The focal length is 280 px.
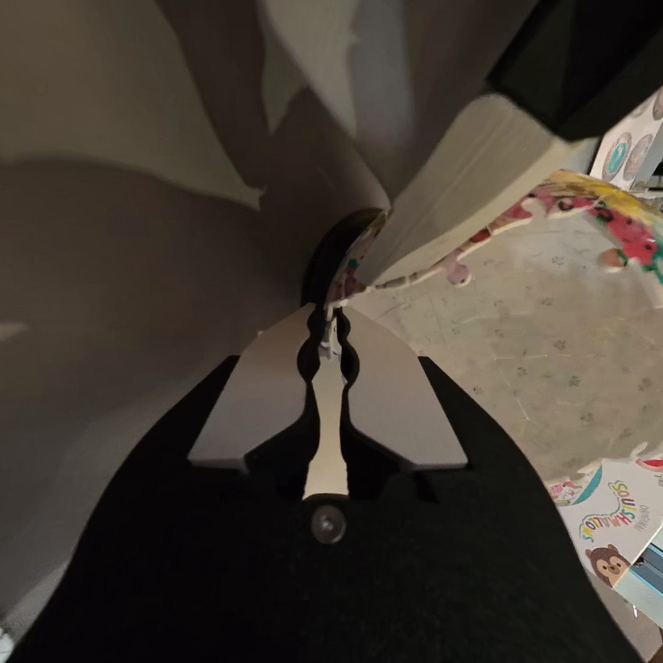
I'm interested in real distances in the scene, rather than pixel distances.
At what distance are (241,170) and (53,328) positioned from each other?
0.087 metres

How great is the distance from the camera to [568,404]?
116 millimetres

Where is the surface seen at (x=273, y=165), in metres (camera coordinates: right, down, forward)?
(-0.024, -0.068, 0.115)

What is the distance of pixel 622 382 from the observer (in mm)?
104

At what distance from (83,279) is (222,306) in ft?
0.155

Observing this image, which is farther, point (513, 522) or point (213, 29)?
point (213, 29)

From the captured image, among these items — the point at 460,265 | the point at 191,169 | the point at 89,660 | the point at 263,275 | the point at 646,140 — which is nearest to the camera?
the point at 89,660

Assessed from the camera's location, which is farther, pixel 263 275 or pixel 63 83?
pixel 263 275

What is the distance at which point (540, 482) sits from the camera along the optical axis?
0.060 meters

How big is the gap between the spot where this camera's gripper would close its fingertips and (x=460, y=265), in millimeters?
77

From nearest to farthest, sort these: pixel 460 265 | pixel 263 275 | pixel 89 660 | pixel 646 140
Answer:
pixel 89 660
pixel 460 265
pixel 263 275
pixel 646 140

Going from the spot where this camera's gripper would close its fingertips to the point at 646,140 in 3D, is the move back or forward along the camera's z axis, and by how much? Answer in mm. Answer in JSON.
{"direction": "forward", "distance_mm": 170}

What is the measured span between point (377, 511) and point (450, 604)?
1.5cm

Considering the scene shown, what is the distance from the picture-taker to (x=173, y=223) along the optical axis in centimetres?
10.3

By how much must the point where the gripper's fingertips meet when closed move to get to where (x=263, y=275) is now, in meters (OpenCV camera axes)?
(-0.032, -0.016, -0.011)

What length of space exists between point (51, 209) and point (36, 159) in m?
0.013

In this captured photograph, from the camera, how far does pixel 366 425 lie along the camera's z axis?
7.1 centimetres

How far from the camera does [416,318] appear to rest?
171 mm

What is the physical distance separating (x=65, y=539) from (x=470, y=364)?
21.8cm

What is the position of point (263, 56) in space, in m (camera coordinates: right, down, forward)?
(-0.024, -0.098, 0.098)

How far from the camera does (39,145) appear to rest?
78 millimetres

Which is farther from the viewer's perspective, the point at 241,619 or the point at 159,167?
the point at 159,167

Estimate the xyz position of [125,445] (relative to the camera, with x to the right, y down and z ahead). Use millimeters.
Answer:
(-93, 52, 126)

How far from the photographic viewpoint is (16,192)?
79 mm

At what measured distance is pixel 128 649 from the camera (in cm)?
3.7

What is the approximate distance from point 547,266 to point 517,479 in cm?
10.1

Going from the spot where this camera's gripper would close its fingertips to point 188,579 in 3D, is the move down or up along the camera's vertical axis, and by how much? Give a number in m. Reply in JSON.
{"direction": "down", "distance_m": 0.048}
